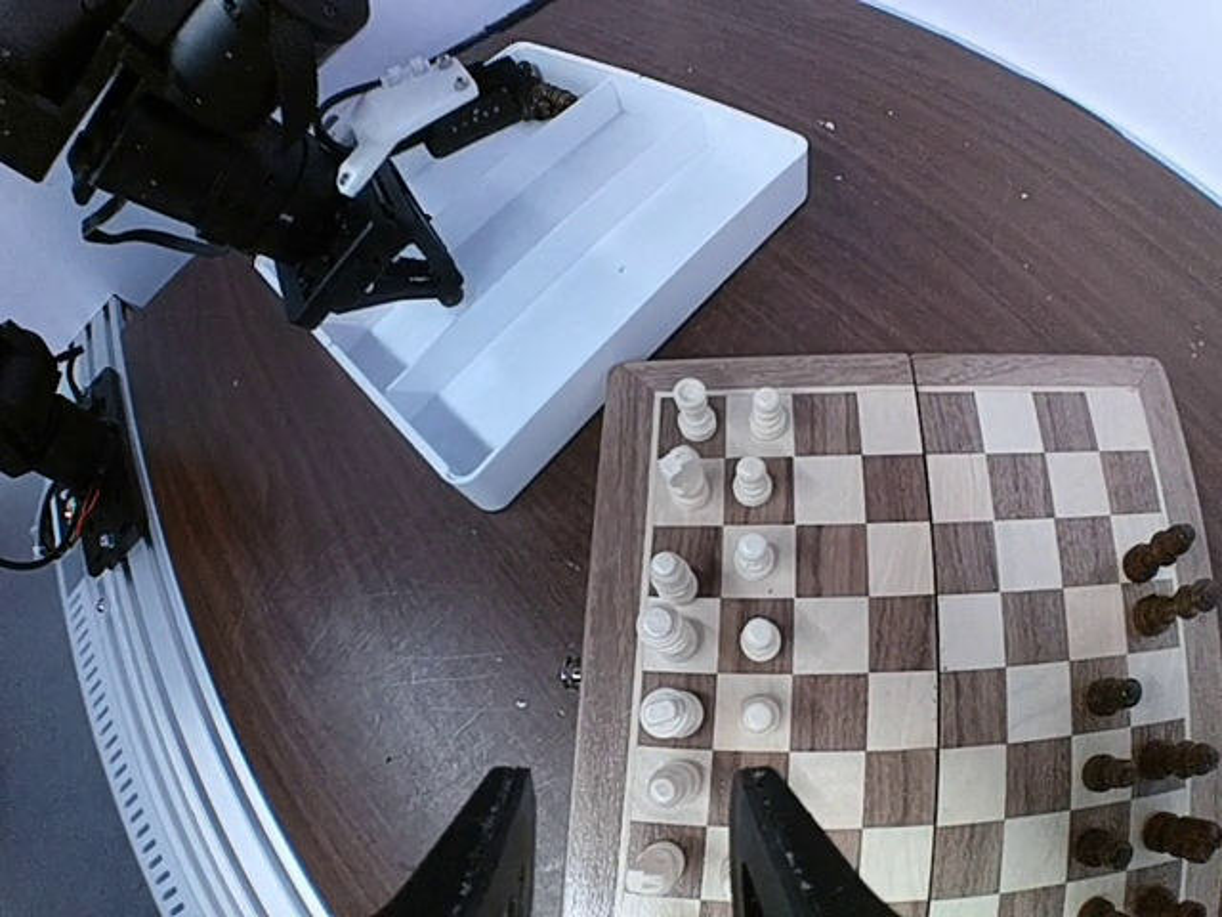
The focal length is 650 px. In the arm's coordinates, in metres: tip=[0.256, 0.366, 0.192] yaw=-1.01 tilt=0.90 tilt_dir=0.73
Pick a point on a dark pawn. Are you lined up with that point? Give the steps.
Dark pawn: pixel (1096, 849)
Spot straight below the gripper: (716, 774)
Error right in the image ≈ 0.148 m
Error up in the image ≈ -0.052 m
Image right, in the arm's axes = (cos(yaw), sin(yaw)) = (cos(-1.01), sin(-1.01)) = (0.532, -0.847)
Image up, in the arm's axes = (-sin(yaw), cos(yaw)) = (0.847, 0.532)
Move = error right × image right + error up × image up = 0.148 × (0.532, -0.847) + (-0.052) × (0.847, 0.532) = (0.035, -0.153) m
Target = tip + move = (0.256, 0.366) + (0.035, -0.153) = (0.291, 0.213) m
Length of the move = √(0.035² + (-0.153)²) = 0.157 m
Lined up (within 0.02 m)? 0.157 ≥ 0.02, so no
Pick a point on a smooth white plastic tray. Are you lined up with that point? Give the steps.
Smooth white plastic tray: pixel (592, 224)
Spot straight below the gripper: (716, 774)
Error right in the image ≈ -0.050 m
Error up in the image ≈ 0.292 m
Image right, in the arm's axes = (cos(yaw), sin(yaw)) = (cos(-1.01), sin(-1.01)) = (0.532, -0.847)
Image up, in the arm's axes = (-sin(yaw), cos(yaw)) = (0.847, 0.532)
Move = error right × image right + error up × image up = -0.050 × (0.532, -0.847) + 0.292 × (0.847, 0.532) = (0.221, 0.198) m
Target = tip + move = (0.256, 0.366) + (0.221, 0.198) = (0.477, 0.564) m
Length of the move = √(0.221² + 0.198²) = 0.297 m
Lined up (within 0.02 m)? 0.297 ≥ 0.02, so no
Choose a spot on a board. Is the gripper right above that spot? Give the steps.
Board: pixel (951, 516)
Spot straight below the gripper: (716, 774)
Error right in the image ≈ 0.106 m
Error up in the image ≈ 0.093 m
Image right, in the arm's axes = (cos(yaw), sin(yaw)) = (cos(-1.01), sin(-1.01)) = (0.532, -0.847)
Image up, in the arm's axes = (-sin(yaw), cos(yaw)) = (0.847, 0.532)
Move = error right × image right + error up × image up = 0.106 × (0.532, -0.847) + 0.093 × (0.847, 0.532) = (0.135, -0.040) m
Target = tip + move = (0.256, 0.366) + (0.135, -0.040) = (0.391, 0.326) m
Length of the move = √(0.135² + (-0.040)²) = 0.141 m
Lined up (within 0.02 m)? 0.141 ≥ 0.02, so no
